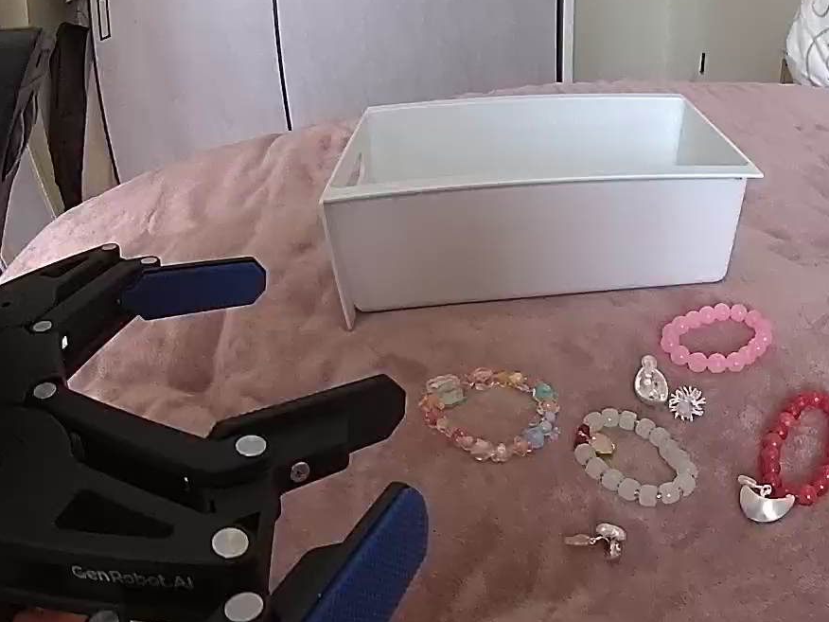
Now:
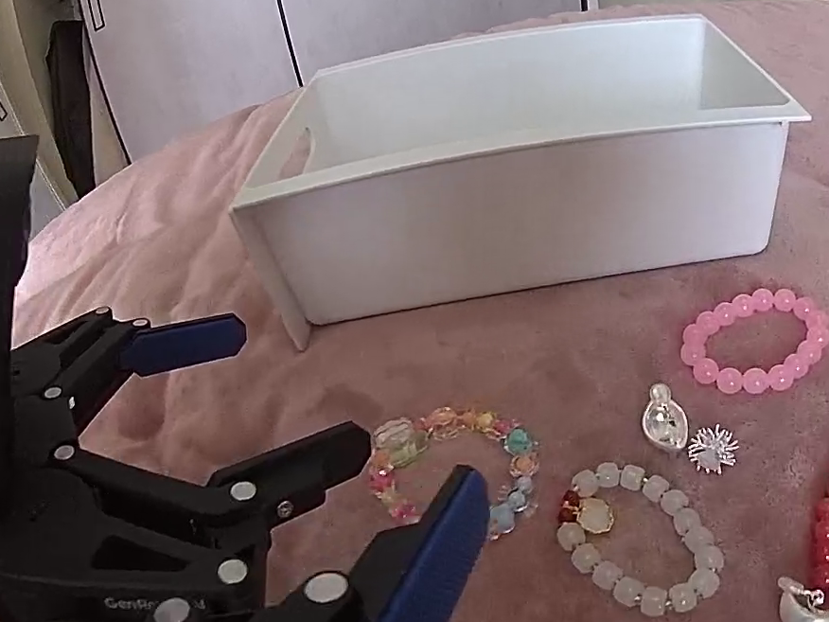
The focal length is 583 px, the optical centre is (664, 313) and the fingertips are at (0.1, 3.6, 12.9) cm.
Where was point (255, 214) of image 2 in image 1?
[330, 210]
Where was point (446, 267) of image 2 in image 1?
[473, 273]
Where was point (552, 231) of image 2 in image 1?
[557, 251]
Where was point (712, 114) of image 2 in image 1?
[685, 169]
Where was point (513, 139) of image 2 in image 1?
[529, 176]
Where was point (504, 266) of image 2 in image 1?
[520, 276]
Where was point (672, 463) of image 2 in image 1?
[656, 412]
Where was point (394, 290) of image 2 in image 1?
[429, 288]
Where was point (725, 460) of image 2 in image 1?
[695, 411]
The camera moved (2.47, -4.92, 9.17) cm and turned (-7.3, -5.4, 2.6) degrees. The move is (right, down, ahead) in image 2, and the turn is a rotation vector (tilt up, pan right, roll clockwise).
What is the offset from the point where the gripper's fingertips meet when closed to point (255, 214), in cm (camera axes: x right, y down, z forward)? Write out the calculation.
In image 1: (330, 210)
Lens distortion: too large to triangulate
Depth by eye ≈ 23.0 cm
Right of the camera ≈ -20.0 cm
Down from the camera ≈ -4.9 cm
Offset = (right, down, depth) - fingertips = (-20.0, -4.9, 23.0) - (0.1, 3.6, 12.9) = (-20.1, -8.5, 10.1) cm
Between the fingers? no
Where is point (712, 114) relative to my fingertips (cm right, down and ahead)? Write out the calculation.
In image 1: (685, 169)
Lens distortion: too large to triangulate
Depth by eye ≈ 26.8 cm
Right of the camera ≈ 2.3 cm
Down from the camera ≈ -9.6 cm
Offset = (right, down, depth) - fingertips = (2.3, -9.6, 26.8) - (0.1, 3.6, 12.9) = (2.2, -13.2, 13.9) cm
Between the fingers? no
